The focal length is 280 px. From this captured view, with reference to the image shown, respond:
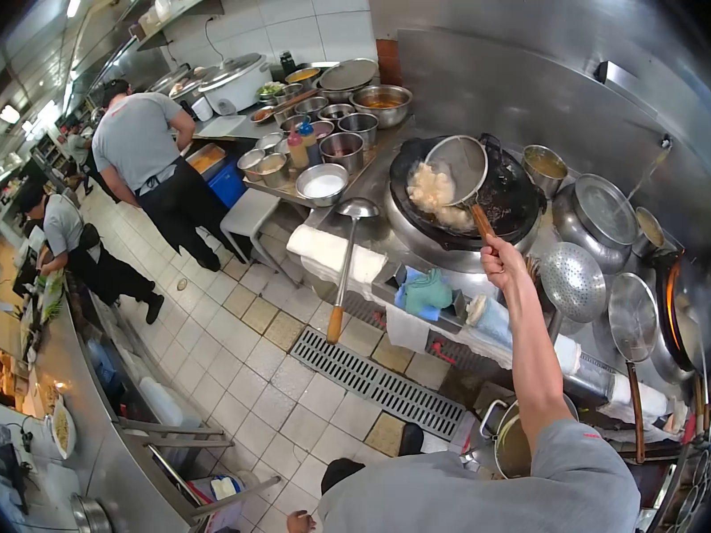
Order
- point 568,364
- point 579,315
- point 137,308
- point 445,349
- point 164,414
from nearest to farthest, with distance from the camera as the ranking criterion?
point 568,364, point 579,315, point 445,349, point 164,414, point 137,308

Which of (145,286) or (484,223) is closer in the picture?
(484,223)

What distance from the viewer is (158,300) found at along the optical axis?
6.149 ft

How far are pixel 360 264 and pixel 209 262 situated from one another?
1.610m

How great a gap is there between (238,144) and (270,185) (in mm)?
821

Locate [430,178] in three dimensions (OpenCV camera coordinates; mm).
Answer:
(232, -273, 798)

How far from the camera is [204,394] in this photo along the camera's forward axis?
144.8cm

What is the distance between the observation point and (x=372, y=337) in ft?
4.914

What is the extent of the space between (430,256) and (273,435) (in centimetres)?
128.3

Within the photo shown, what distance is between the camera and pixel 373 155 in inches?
41.23

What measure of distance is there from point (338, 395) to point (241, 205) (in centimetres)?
125.4

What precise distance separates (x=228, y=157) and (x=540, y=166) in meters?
1.794

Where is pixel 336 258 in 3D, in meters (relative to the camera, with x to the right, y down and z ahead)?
(-0.052, -0.022, 0.761)

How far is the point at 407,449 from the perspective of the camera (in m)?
1.148

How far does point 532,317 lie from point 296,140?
810mm

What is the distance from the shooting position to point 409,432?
1.207 metres

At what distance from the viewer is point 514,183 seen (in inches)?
30.77

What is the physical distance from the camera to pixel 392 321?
2.604ft

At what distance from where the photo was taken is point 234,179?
1629 millimetres

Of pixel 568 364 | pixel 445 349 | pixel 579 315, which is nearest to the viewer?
pixel 568 364

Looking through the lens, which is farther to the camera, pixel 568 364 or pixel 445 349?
pixel 445 349

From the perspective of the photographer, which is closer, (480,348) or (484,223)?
(484,223)

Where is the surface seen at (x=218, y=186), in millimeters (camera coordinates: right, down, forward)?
(-894, -532, 1586)
